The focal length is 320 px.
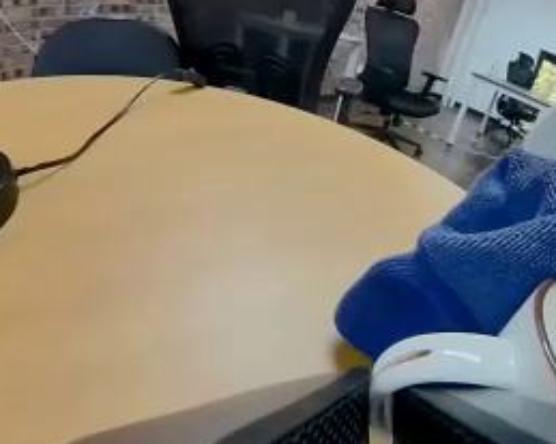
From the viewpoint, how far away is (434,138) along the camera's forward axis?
3.004 m

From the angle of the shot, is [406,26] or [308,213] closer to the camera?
[308,213]

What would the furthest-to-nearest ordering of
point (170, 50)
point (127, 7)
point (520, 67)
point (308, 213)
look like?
point (520, 67)
point (127, 7)
point (170, 50)
point (308, 213)

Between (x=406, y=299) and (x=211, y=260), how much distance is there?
13.4 cm

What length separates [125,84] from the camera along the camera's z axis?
49.5cm

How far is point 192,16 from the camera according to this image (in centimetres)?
80.4

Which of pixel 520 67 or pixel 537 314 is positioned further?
pixel 520 67

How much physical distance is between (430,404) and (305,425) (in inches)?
1.41

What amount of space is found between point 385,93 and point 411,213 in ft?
7.258

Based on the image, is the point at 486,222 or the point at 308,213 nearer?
the point at 486,222

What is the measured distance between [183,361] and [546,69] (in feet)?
14.670

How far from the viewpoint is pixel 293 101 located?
35.63 inches

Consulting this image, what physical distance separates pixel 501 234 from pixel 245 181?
0.237 meters

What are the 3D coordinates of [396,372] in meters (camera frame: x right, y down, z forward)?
(0.035, 0.049, 0.093)

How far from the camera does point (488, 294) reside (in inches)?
3.54

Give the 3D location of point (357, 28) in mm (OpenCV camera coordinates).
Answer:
(624, -1733, 2576)

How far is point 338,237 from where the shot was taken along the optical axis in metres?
0.248

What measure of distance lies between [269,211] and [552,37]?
4.821 metres

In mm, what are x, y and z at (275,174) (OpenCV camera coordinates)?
(-3, -45, 316)

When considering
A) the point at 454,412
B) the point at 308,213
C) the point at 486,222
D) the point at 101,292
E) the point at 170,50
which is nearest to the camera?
the point at 454,412

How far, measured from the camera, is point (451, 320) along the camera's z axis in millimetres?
100

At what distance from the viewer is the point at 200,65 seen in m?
0.893

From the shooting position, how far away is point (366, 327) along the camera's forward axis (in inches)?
5.34
